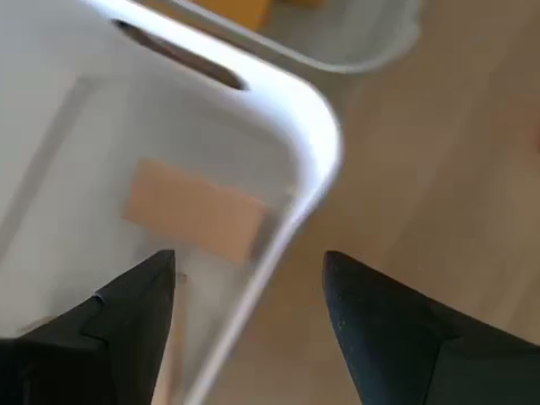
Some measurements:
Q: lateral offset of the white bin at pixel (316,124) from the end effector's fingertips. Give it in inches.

0.8 in to the right, roughly.

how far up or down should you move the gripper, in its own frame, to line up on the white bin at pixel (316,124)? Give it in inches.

Go 1.6 in up.

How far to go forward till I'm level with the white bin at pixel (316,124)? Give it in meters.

0.024 m from the fingertips.

